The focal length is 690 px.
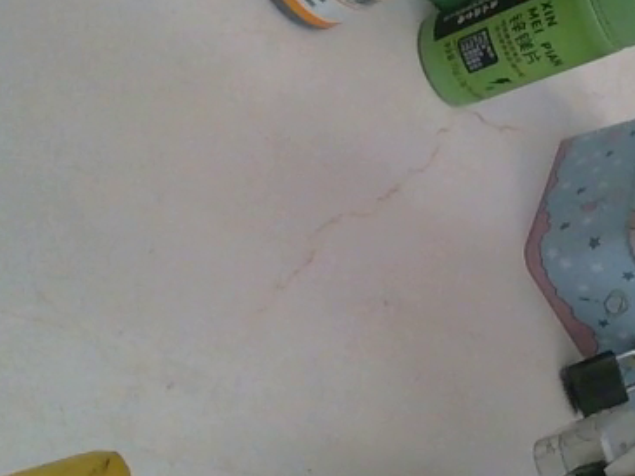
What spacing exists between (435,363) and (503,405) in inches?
2.25

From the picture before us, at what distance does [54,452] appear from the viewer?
0.591 ft

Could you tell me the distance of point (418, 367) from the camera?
0.946 feet

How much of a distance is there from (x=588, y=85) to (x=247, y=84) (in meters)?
0.343

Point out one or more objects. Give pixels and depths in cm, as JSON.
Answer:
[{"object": "padlock", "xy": [613, 377], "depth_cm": 36.6}]

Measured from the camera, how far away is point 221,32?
246 millimetres

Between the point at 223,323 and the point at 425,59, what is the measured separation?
0.178 metres

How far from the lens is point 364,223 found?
0.921 ft

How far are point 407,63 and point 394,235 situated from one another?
9.0 cm

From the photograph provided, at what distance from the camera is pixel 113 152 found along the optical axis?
0.681 feet

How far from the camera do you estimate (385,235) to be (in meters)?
0.289

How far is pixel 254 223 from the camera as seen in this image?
0.240 metres

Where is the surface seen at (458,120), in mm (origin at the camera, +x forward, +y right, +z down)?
(350, 74, -61)

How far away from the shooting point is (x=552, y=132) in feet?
1.412

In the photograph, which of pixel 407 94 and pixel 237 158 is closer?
pixel 237 158

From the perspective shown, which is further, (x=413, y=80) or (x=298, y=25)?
(x=413, y=80)

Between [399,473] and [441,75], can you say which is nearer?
[399,473]

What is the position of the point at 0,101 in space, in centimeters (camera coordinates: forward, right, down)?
(18.8, -8.1, -3.6)
